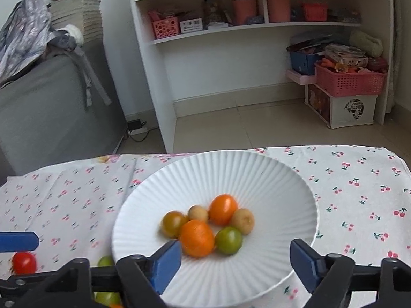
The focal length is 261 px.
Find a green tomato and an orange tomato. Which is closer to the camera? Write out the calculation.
Green tomato: pixel (229, 239), depth ≈ 24.7 cm
Orange tomato: pixel (222, 210), depth ≈ 27.6 cm
Compare the depths: 24.7 < 27.6
Closer to the camera: green tomato
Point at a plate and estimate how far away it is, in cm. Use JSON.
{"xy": [168, 192], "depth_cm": 31.1}
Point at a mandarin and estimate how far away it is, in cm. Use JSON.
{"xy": [196, 237], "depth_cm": 24.1}
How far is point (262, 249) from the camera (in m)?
0.24
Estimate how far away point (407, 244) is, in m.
0.23
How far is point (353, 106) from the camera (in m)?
1.02
